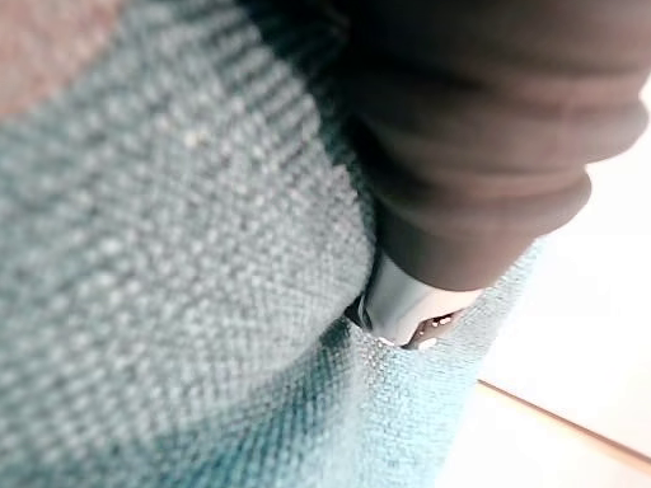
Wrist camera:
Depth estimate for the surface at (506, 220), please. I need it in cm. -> approximately 8cm
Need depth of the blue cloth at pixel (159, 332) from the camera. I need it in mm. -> approximately 55mm
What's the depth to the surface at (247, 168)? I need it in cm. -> approximately 6cm
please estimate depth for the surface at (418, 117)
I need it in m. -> approximately 0.06m
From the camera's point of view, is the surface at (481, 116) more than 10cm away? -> no
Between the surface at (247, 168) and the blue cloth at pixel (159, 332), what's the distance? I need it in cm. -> approximately 3cm
